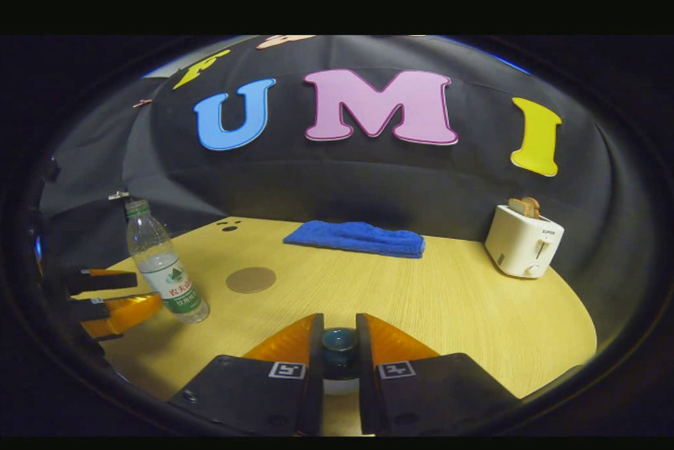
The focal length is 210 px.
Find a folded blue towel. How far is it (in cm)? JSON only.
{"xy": [355, 237], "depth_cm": 59.5}
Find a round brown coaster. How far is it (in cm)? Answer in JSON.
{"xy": [251, 280], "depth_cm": 41.4}
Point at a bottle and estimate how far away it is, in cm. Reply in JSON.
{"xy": [166, 262], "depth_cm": 20.9}
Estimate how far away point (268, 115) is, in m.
0.496
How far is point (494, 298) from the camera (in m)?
0.328
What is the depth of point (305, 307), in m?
0.344
